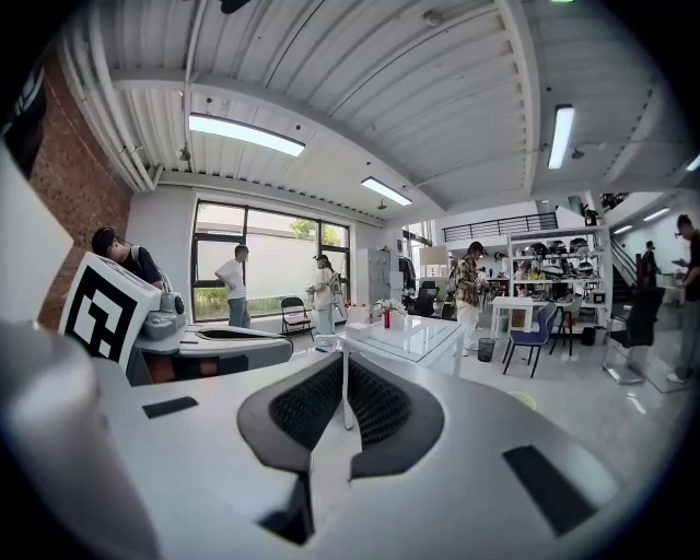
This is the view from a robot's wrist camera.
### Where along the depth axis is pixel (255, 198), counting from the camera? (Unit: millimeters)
The depth is 2723 mm.

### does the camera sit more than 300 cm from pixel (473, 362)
no

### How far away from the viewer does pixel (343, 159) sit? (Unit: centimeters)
217.5 cm or so.

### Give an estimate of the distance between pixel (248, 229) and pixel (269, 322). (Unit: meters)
They're about 1.852 m apart.

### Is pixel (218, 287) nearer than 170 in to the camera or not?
yes

